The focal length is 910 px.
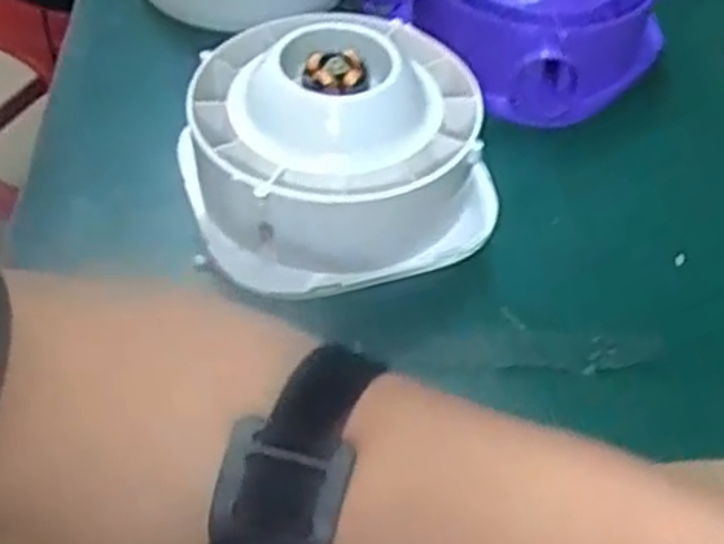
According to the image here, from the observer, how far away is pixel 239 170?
371 mm

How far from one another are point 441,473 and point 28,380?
0.14 m

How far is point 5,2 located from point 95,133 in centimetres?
53.8

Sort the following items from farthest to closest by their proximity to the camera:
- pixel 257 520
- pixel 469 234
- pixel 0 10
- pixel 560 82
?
1. pixel 0 10
2. pixel 560 82
3. pixel 469 234
4. pixel 257 520

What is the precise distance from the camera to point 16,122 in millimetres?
1443

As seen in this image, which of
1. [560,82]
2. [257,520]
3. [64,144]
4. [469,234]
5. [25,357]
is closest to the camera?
[257,520]

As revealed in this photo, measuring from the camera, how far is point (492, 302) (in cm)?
39.4

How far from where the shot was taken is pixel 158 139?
2.152 ft

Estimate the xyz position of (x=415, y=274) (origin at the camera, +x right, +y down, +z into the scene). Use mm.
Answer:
(24, 1, 407)

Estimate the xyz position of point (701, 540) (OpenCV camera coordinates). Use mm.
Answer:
(86, 68, 230)

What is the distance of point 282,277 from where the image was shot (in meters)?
0.41

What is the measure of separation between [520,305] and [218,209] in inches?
5.43

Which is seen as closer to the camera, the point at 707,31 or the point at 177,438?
the point at 177,438

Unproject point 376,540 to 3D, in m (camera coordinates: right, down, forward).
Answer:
(0.004, 0.075, 0.254)

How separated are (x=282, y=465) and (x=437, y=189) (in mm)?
169

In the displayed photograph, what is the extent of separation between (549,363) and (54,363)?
0.19 meters

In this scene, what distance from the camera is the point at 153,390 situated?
0.990 ft

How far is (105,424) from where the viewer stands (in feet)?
1.00

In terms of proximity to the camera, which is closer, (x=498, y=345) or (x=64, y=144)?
(x=498, y=345)

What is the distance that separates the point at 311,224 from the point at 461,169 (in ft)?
0.23

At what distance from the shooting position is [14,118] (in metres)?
1.44

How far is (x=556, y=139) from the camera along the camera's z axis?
46.4cm

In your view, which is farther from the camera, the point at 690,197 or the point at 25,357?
the point at 690,197
